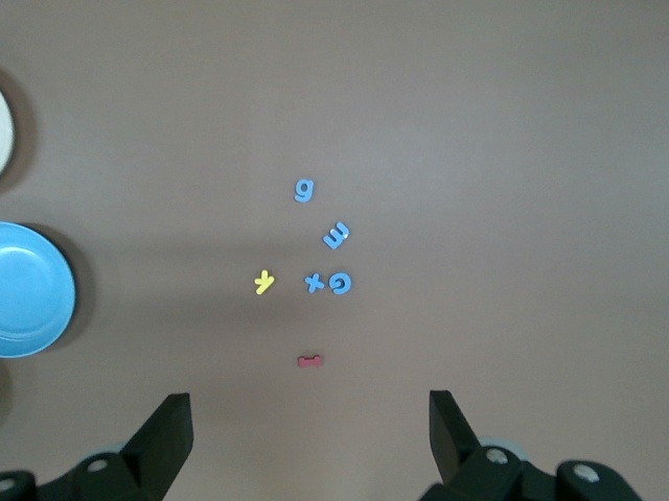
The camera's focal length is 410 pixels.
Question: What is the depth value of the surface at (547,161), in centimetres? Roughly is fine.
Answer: Around 59 cm.

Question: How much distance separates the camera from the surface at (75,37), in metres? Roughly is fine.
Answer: The camera is 0.55 m from the surface at (75,37).

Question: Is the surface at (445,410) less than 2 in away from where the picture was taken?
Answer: nope

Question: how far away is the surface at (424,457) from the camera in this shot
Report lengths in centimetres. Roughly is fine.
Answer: It's roughly 64 cm from the lens.

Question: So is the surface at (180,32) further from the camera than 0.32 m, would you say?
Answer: yep

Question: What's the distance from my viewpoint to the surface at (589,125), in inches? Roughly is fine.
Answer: 23 in from the camera.

